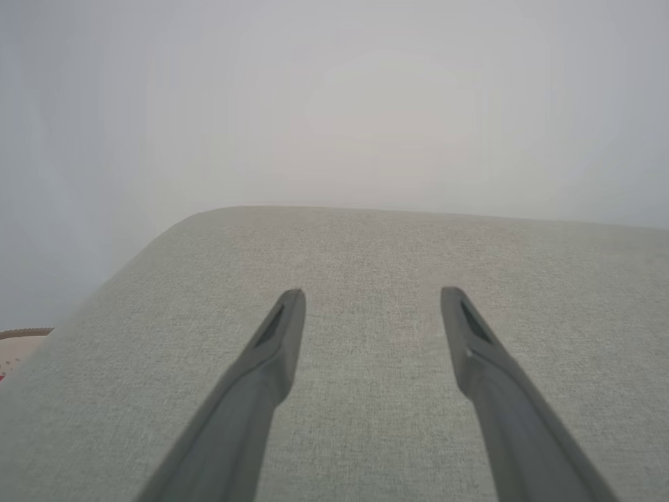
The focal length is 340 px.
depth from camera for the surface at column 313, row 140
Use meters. That's 0.634 m.
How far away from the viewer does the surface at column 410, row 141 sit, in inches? I'd estimate 24.1 in.
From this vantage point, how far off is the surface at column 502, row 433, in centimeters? 6.3 cm or so.
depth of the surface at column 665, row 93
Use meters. 0.509 m or so.
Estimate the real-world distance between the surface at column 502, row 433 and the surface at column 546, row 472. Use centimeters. Looks like 1.0 cm.
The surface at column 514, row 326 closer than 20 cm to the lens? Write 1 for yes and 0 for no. 0
